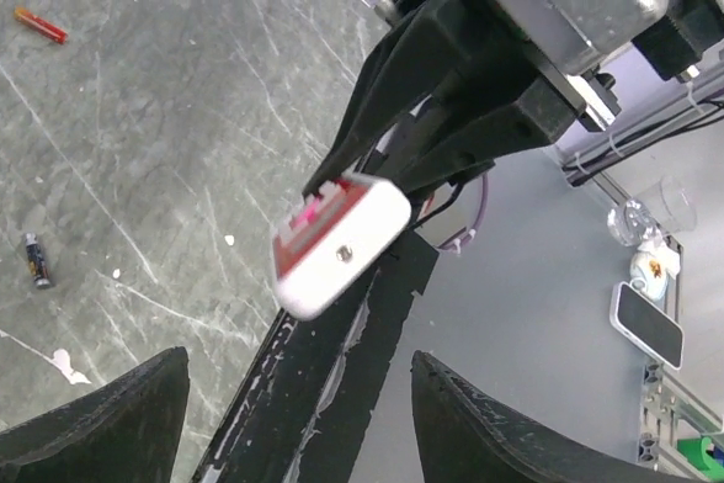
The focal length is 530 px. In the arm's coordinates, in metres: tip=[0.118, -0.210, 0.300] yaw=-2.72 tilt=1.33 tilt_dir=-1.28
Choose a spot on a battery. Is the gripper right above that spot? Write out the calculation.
Battery: pixel (36, 258)
Spot straight below the gripper: (118, 461)
Error right in the image ≈ -0.083 m
Error up in the image ≈ 0.138 m
Image right, in the arm's axes = (cos(yaw), sin(yaw)) = (cos(-2.72), sin(-2.72)) = (-0.912, -0.409)
Image up, in the arm's axes = (-sin(yaw), cos(yaw)) = (0.409, -0.912)
Move = error right × image right + error up × image up = -0.083 × (-0.912, -0.409) + 0.138 × (0.409, -0.912) = (0.132, -0.092) m
New position = tip + move = (0.118, -0.210) + (0.132, -0.092) = (0.250, -0.302) m
Distance to move = √(0.132² + (-0.092)²) = 0.161 m
Lined up (within 0.02 m)? 0.161 ≥ 0.02, so no
